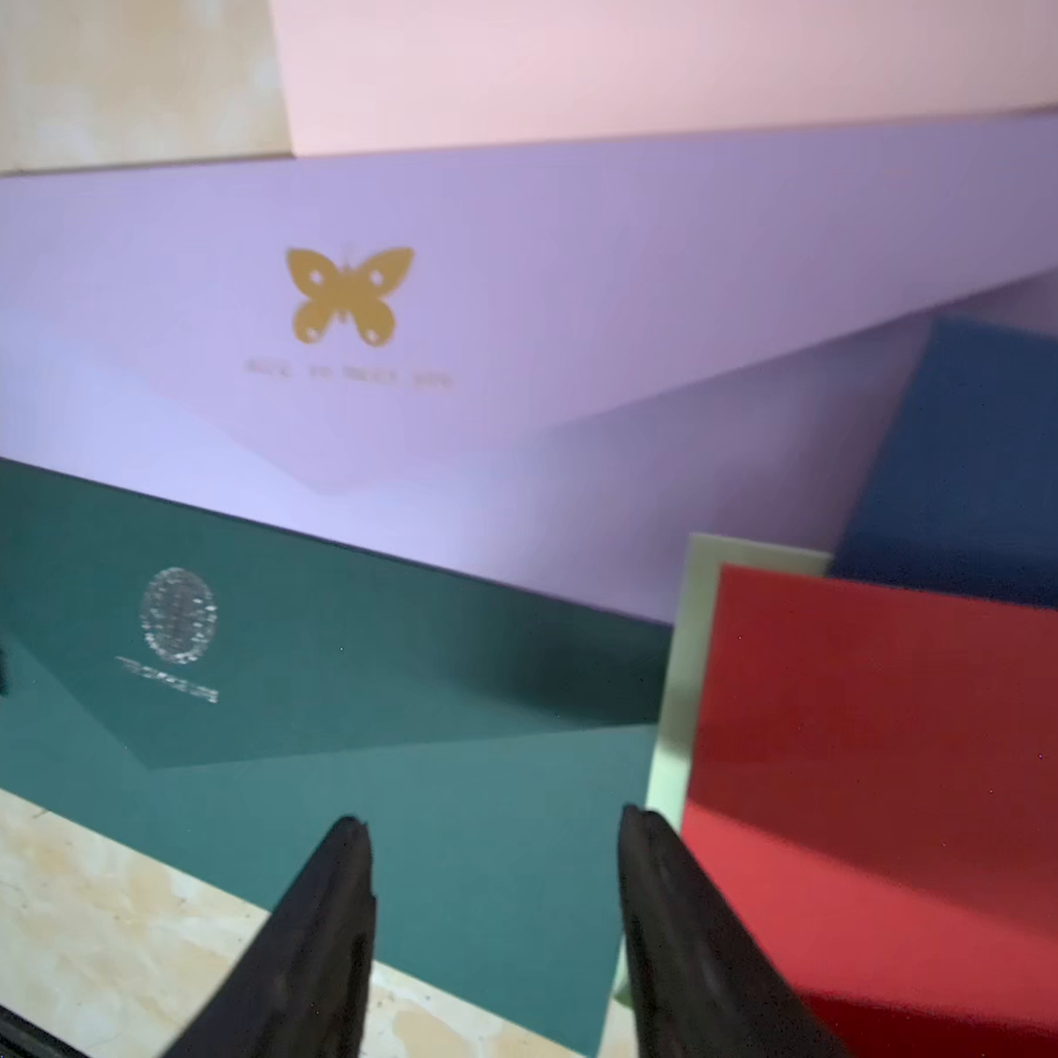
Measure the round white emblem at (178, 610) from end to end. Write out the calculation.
Physical size ≈ 2.6 cm
Opposite edges: (178, 567), (178, 664)
Apparent size = 664 − 567 = 97 px
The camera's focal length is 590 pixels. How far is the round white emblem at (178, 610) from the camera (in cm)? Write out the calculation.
Depth = focal length × physical size / apparent size = 590 × 2.6 / 97 = 15.8 cm
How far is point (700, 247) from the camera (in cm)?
9.5
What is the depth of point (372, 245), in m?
0.113
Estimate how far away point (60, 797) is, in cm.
18.9
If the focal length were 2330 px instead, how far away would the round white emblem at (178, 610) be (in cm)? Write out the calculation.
Depth = focal length × physical size / apparent size = 2330 × 2.6 / 97 = 62.5 cm
